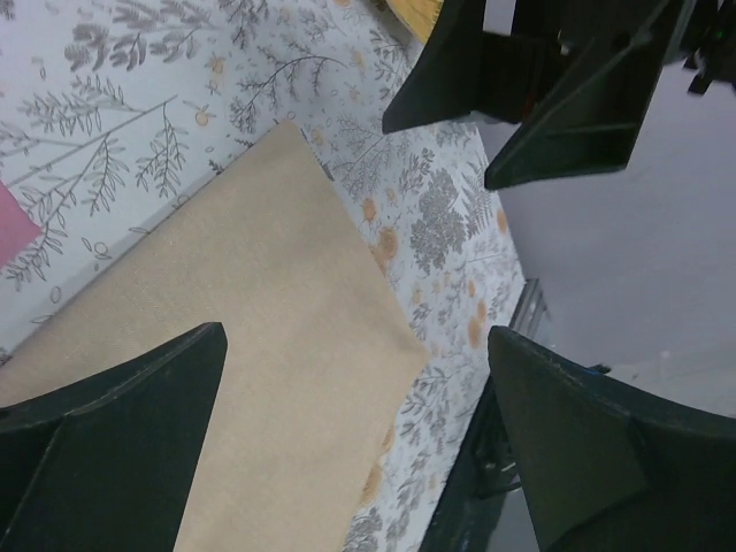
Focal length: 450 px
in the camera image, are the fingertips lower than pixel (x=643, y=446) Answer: No.
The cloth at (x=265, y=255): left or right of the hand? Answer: Left.
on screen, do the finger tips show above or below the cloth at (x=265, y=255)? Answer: Below.
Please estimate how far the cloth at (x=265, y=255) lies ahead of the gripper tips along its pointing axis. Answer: 122 millimetres.
